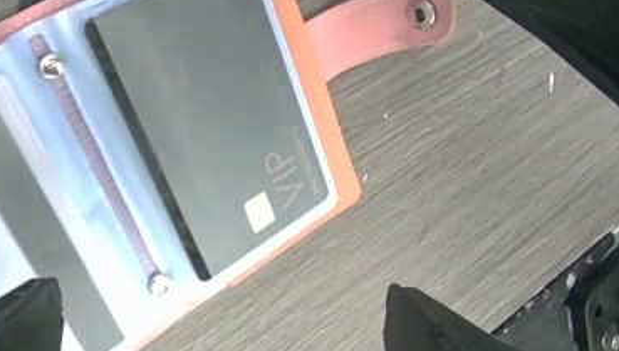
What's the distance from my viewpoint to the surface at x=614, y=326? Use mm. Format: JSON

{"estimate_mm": 391}

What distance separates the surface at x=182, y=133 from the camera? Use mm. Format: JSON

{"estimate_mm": 209}

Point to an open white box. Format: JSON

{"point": null}

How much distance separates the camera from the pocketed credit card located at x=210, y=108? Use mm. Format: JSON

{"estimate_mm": 214}

